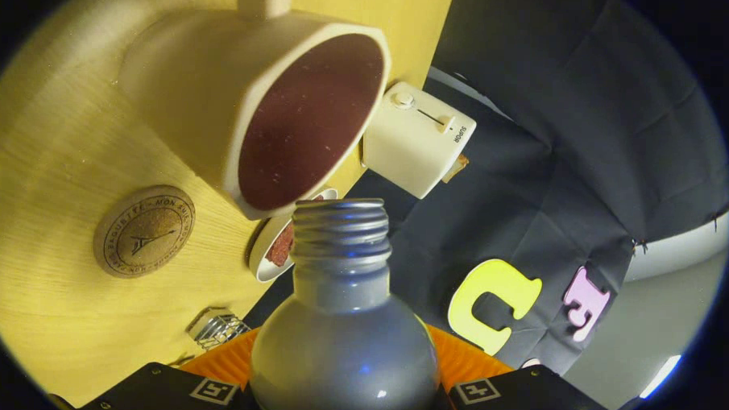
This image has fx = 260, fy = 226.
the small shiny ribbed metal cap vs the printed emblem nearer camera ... the small shiny ribbed metal cap
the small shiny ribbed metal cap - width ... 2.9 cm
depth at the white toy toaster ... 37.4 cm
